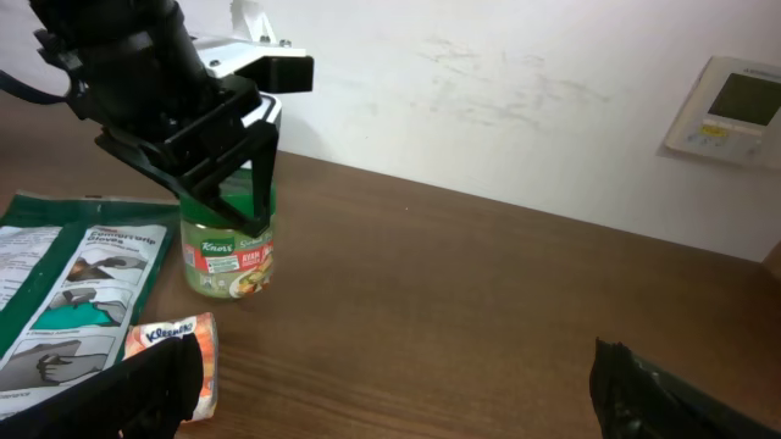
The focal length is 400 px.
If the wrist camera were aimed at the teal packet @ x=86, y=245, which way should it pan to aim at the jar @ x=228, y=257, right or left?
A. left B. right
B. right
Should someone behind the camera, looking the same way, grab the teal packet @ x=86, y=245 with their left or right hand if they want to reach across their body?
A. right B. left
A. right
